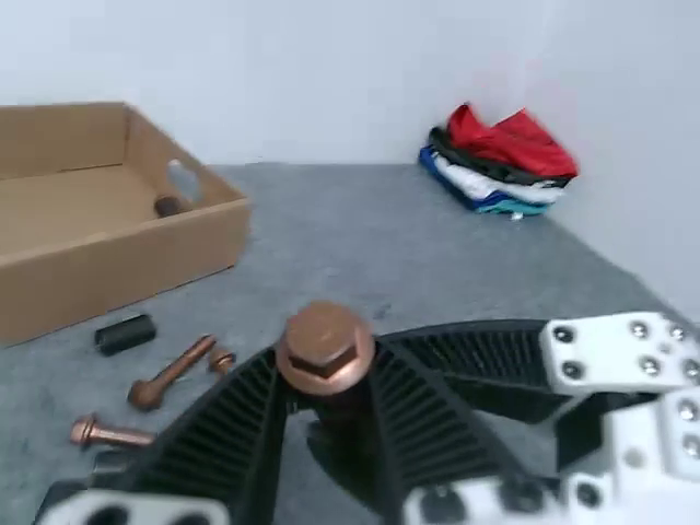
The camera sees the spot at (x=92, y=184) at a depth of 45.5 cm.
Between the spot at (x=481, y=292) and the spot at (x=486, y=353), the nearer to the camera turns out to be the spot at (x=486, y=353).
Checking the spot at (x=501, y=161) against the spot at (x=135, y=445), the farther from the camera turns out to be the spot at (x=501, y=161).
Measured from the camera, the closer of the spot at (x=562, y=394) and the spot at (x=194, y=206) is the spot at (x=562, y=394).
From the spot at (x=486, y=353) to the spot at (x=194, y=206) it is 36.4 cm.
